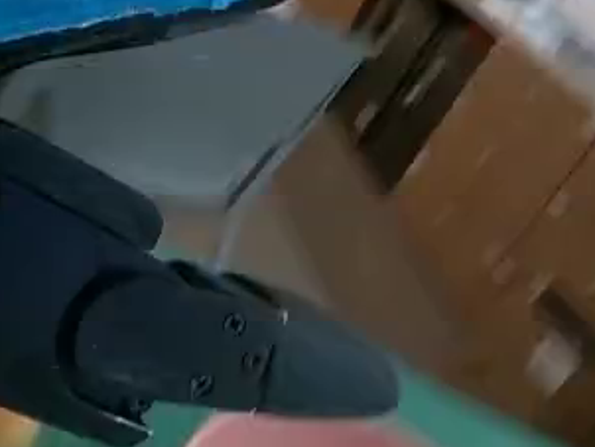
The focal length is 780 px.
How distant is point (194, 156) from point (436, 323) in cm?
133.1

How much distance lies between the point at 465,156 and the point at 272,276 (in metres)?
0.958

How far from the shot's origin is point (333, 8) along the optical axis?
348.3 centimetres

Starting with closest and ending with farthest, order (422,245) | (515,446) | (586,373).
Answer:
(515,446) → (586,373) → (422,245)

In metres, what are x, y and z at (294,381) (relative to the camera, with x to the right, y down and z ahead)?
(0.000, 0.024, 0.122)

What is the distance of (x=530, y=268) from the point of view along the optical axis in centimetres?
225.9

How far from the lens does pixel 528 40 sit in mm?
2601

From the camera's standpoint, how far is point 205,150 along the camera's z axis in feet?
3.791

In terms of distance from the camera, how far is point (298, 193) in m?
2.526

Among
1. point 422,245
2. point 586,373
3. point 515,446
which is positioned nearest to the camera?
point 515,446

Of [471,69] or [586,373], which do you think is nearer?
[586,373]

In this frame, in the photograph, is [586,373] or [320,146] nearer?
[586,373]

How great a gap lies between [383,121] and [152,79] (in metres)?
2.104

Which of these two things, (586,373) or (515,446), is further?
(586,373)

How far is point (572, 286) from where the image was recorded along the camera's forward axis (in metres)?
2.124

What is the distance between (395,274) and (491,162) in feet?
1.615

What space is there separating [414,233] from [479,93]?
0.535 m

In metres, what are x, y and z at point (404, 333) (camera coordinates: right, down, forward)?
(0.291, 0.294, 2.141)

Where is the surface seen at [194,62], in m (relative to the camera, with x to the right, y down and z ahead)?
(-0.143, -0.225, 1.057)

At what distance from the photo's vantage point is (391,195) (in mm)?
2880

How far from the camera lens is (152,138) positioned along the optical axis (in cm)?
111.9

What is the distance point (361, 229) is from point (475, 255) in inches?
14.96

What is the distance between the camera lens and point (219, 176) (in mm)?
1200
